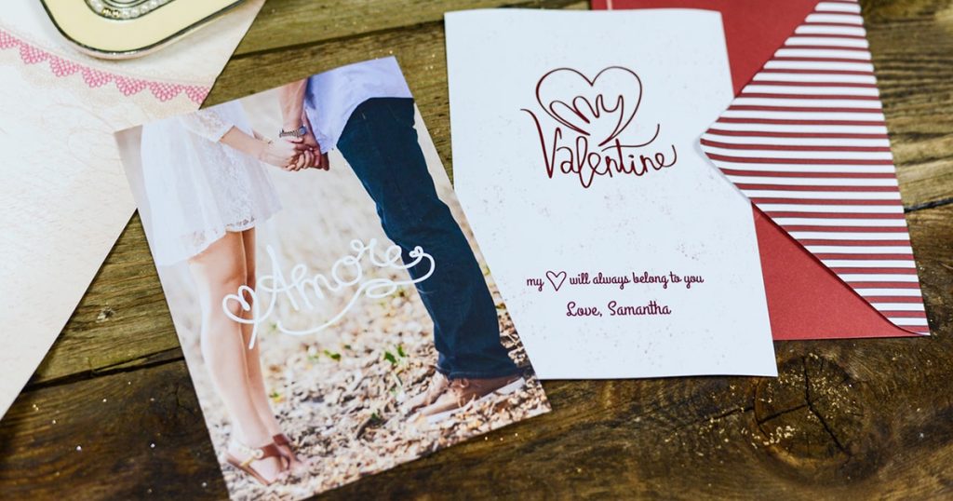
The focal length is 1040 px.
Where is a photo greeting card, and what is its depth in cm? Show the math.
Location: (326, 282)
Opposite edges: (231, 103), (413, 458)
Size in the image = sqrt((413 - 231)^2 + (458 - 103)^2) = 399 px
Real size: about 18.1 cm
Depth = focal length * real size / size in the image = 1040 * 18.1 / 399 = 47.2 cm
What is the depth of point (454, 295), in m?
0.476
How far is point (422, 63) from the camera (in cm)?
52.8
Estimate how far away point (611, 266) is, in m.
0.495
